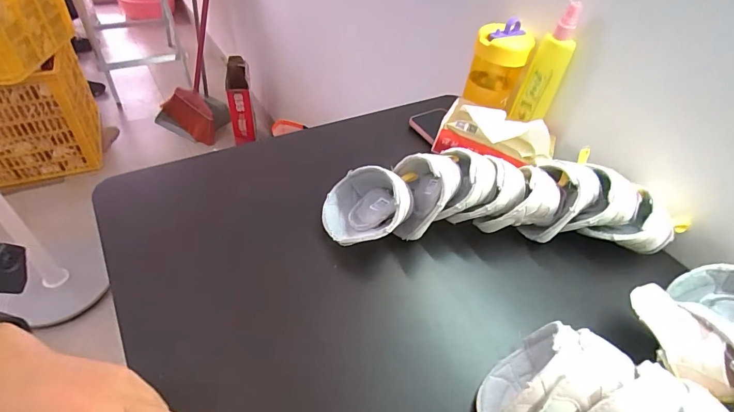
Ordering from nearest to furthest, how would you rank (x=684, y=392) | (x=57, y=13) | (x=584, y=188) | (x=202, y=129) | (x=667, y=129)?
(x=684, y=392)
(x=584, y=188)
(x=667, y=129)
(x=57, y=13)
(x=202, y=129)

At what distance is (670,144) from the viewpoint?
23.12 inches

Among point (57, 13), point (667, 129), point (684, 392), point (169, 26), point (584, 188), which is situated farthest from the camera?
point (169, 26)

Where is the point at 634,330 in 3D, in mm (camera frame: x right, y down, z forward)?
(296, 138, 442)

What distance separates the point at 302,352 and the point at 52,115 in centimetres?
145.5

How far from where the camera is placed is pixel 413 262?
445 millimetres

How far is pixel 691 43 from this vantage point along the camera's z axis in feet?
1.64

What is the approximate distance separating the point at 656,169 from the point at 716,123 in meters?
0.09

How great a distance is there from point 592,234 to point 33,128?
1.67m

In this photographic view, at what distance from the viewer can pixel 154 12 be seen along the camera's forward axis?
2404 mm

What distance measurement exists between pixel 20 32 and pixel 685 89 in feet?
5.20

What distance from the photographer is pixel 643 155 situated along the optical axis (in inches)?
23.75

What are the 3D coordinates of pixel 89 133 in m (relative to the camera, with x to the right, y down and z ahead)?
(-1.014, -0.266, 1.462)

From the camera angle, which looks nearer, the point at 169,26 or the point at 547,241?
the point at 547,241

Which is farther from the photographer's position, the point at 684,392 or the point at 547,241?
the point at 547,241

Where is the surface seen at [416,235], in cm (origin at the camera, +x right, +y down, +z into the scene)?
(5.7, 3.3, 45.3)

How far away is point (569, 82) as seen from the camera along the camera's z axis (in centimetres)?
55.1

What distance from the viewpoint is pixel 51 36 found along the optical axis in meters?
1.29

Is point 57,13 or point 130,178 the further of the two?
point 57,13

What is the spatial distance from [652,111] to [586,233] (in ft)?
0.79

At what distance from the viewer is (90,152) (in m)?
1.48

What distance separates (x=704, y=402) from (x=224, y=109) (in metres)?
1.95

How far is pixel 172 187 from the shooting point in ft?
1.64
